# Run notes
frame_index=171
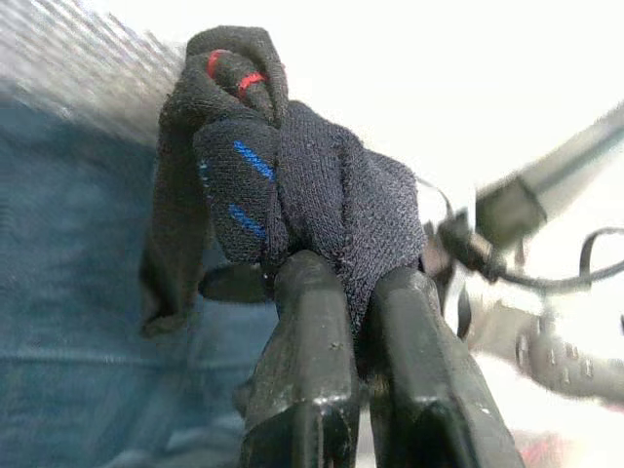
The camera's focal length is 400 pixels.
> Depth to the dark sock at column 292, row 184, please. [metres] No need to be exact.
The camera sees the dark sock at column 292, row 184 at a depth of 0.10 m.
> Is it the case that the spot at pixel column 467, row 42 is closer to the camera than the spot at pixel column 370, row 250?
No
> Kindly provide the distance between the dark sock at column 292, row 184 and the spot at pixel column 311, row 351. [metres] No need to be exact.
The dark sock at column 292, row 184 and the spot at pixel column 311, row 351 sit about 0.05 m from each other.
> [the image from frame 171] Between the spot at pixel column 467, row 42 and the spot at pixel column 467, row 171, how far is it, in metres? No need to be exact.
The segment joining the spot at pixel column 467, row 171 and the spot at pixel column 467, row 42 has a length of 0.14 m.
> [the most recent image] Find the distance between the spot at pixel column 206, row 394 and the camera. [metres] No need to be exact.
The spot at pixel column 206, row 394 lies at roughly 0.41 m from the camera.
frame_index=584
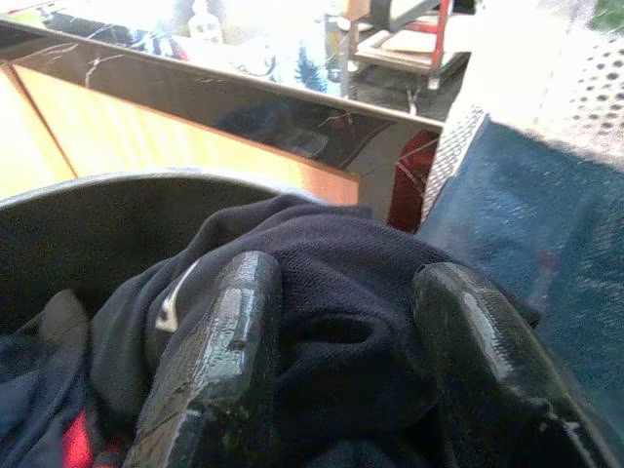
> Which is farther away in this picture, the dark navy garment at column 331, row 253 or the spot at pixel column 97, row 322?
Of the dark navy garment at column 331, row 253 and the spot at pixel column 97, row 322, the more remote from the camera is the spot at pixel column 97, row 322.
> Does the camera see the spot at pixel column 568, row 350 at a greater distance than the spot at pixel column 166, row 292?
Yes
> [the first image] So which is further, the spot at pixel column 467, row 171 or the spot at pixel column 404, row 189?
Ranking the spot at pixel column 467, row 171 and the spot at pixel column 404, row 189 by depth, the farther comes out as the spot at pixel column 467, row 171.
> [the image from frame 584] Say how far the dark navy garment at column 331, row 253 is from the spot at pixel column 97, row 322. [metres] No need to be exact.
The dark navy garment at column 331, row 253 and the spot at pixel column 97, row 322 are 0.19 m apart.
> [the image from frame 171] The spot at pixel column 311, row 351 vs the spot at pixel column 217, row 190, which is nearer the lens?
The spot at pixel column 311, row 351 and the spot at pixel column 217, row 190 differ in depth, and the closer of them is the spot at pixel column 311, row 351.
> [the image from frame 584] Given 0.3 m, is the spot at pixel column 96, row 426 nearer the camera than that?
Yes
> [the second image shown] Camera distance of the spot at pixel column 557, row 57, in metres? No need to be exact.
Looking through the camera, the spot at pixel column 557, row 57 is about 0.21 m away.
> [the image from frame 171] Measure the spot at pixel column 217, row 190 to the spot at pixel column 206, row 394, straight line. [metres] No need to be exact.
The 3D distance between the spot at pixel column 217, row 190 and the spot at pixel column 206, row 394 comes to 0.36 m.
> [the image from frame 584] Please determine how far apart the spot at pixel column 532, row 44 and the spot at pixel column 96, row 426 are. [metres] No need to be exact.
The actual distance between the spot at pixel column 532, row 44 and the spot at pixel column 96, row 426 is close to 0.31 m.
